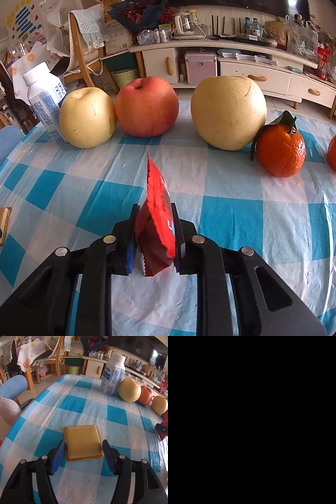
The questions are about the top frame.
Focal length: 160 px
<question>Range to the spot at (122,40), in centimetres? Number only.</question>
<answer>98.7</answer>
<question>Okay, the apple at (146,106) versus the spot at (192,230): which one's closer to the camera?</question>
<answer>spot at (192,230)</answer>
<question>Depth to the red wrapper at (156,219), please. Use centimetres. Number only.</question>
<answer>7.9</answer>
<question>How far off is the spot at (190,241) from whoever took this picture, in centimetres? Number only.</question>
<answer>7.5</answer>
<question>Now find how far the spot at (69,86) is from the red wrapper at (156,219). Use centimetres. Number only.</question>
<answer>170.7</answer>
